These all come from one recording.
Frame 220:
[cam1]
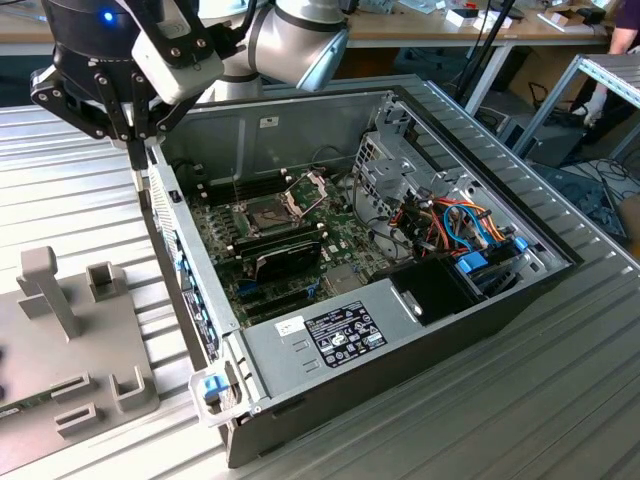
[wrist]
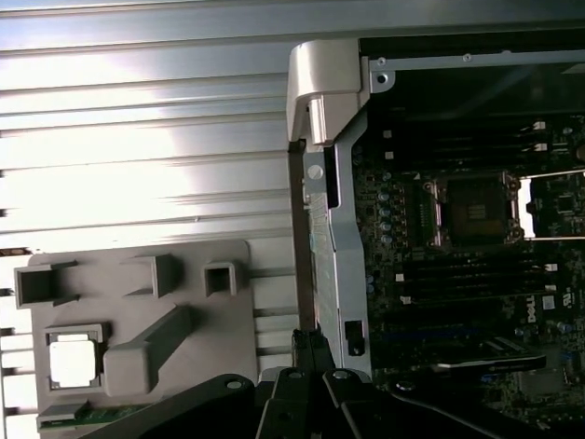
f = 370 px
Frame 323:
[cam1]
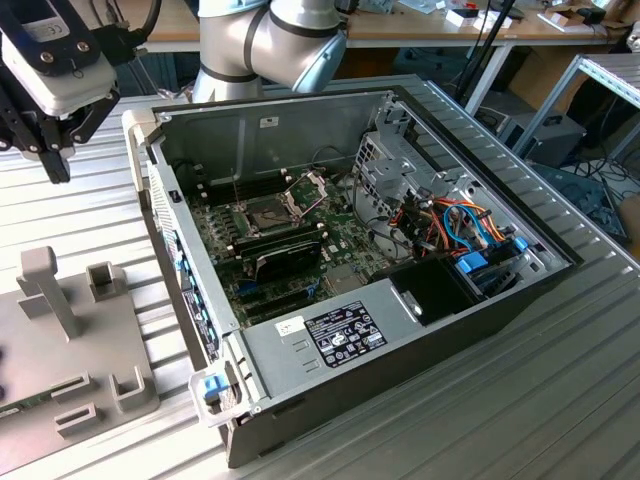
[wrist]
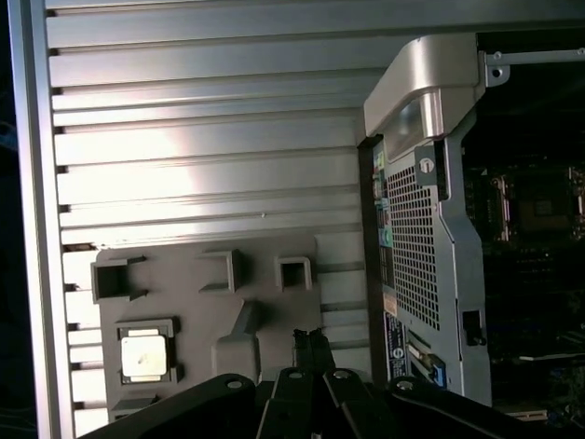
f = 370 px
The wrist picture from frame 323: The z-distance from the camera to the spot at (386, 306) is 34.8 cm.
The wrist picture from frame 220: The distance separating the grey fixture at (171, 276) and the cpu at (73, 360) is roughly 12.0 cm.
